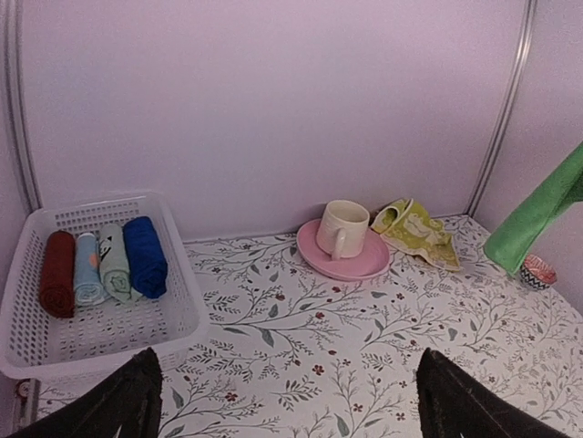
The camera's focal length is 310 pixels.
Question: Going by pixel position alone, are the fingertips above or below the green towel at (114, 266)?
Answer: Below

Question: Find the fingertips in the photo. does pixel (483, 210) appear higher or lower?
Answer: Higher

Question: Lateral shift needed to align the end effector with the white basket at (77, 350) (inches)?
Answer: Left: 12 inches

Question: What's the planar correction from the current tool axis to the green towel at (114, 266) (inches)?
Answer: Left: 10 inches, down: 6 inches

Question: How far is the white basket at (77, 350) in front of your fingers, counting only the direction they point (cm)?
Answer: 16 centimetres

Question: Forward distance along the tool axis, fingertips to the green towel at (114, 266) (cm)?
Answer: 28 centimetres

